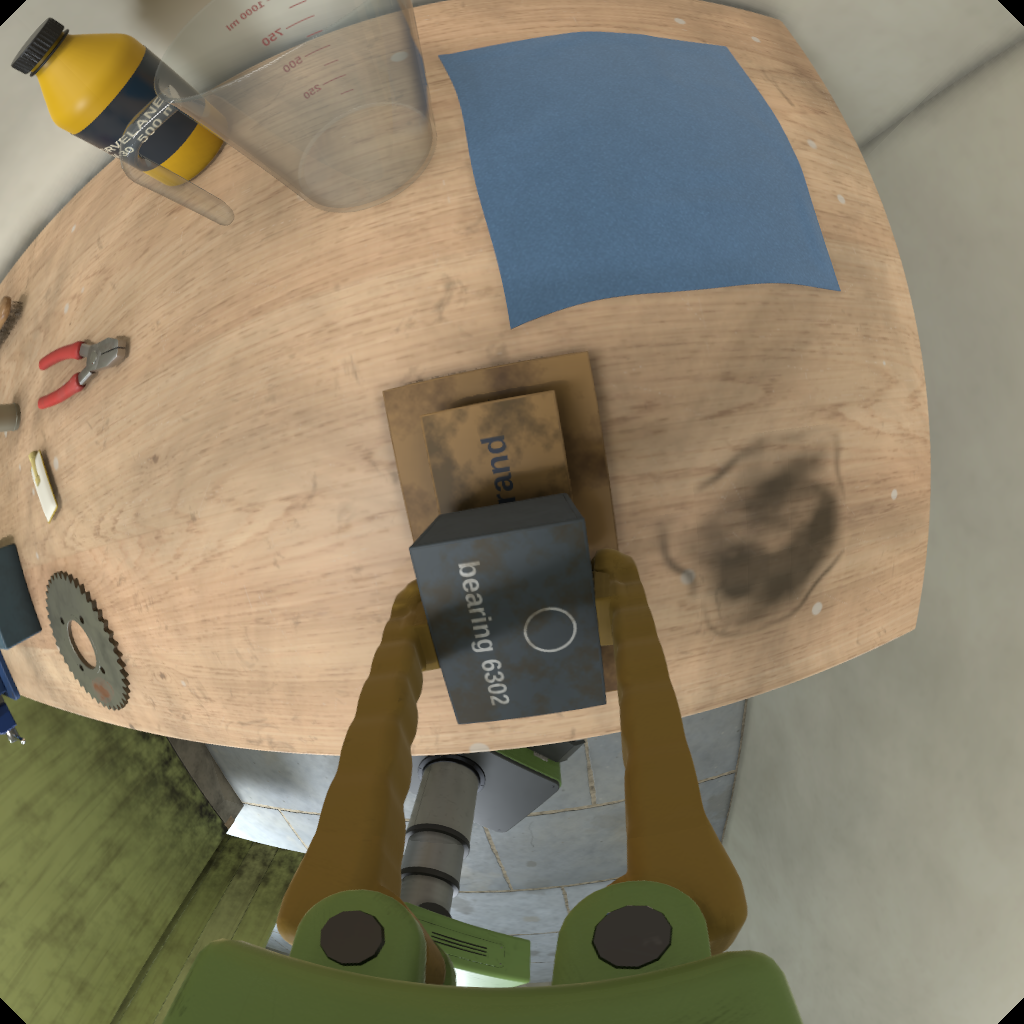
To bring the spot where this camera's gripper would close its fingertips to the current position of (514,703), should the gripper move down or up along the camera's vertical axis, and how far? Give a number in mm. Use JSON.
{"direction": "down", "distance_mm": 34}

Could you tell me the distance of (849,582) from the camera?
0.251 metres

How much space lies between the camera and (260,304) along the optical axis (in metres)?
0.223

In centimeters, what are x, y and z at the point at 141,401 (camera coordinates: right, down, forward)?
(-29.0, -8.7, 23.6)

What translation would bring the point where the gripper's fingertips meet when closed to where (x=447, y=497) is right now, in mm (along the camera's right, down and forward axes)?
(-30, -40, 17)

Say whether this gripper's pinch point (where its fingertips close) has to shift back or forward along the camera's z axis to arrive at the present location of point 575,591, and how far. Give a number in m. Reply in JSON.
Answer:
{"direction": "back", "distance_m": 0.039}

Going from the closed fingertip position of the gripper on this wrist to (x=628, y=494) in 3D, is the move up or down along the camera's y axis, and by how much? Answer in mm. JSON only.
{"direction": "up", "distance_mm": 44}

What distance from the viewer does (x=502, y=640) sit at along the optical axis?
0.442 ft

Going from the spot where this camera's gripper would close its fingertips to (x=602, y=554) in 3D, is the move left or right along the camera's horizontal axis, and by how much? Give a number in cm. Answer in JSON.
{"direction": "right", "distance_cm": 3.3}

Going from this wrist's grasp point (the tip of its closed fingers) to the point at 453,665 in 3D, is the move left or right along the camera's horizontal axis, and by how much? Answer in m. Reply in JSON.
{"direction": "left", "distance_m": 0.022}

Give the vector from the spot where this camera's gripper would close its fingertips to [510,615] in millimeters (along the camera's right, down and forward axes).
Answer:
(-2, -1, -37)

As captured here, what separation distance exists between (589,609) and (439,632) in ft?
0.162

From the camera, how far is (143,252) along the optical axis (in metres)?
0.211

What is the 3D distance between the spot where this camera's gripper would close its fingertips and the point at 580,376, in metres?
0.115

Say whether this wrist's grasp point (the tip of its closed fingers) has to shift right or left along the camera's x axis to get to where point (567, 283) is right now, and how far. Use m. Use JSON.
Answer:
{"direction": "right", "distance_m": 0.030}

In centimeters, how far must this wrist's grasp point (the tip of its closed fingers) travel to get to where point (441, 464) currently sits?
6.5

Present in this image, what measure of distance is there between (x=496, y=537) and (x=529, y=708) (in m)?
0.064

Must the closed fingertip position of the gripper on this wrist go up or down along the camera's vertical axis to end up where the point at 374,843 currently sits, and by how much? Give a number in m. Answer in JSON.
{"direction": "down", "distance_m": 0.021}

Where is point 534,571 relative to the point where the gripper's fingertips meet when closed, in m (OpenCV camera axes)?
(0.005, -0.015, -0.040)

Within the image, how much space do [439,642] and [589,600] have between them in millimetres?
51
